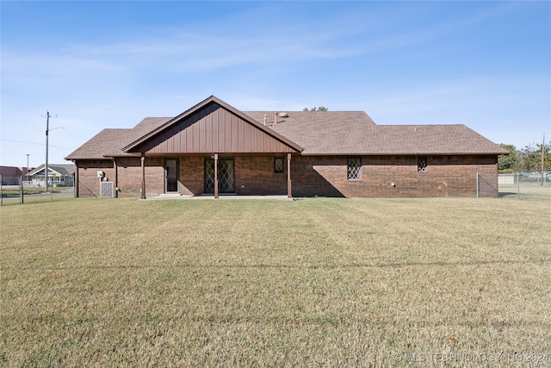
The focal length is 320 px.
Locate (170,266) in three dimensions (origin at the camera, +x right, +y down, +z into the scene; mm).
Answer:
(-1528, 1198, 4586)

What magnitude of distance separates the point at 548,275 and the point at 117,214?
36.4 ft

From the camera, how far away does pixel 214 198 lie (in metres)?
15.6

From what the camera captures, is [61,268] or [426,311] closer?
[426,311]

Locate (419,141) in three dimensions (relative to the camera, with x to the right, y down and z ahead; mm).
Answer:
(8722, -2551, 19141)

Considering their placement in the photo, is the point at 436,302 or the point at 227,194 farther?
the point at 227,194

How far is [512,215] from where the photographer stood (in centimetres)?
1014

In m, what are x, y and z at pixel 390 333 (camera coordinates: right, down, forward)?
(0.99, 1.28, 2.71)

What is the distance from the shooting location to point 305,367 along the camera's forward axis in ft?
7.46

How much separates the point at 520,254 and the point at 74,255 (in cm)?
737

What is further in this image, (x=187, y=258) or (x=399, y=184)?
(x=399, y=184)

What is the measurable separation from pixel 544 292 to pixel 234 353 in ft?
11.8

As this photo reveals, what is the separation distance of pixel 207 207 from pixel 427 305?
1027cm

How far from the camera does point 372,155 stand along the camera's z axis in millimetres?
18156

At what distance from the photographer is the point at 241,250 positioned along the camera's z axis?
5555 mm

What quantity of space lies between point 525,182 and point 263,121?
95.7ft

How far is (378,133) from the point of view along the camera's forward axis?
20266mm

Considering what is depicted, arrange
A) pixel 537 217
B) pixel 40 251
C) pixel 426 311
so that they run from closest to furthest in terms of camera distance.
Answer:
pixel 426 311
pixel 40 251
pixel 537 217

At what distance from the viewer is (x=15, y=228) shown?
7.77 m

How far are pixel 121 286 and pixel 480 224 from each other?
28.0ft

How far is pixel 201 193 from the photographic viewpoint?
60.9 feet

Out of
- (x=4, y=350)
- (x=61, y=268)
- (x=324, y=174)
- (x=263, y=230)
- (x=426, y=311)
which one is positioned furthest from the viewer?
(x=324, y=174)

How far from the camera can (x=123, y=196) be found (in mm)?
18984
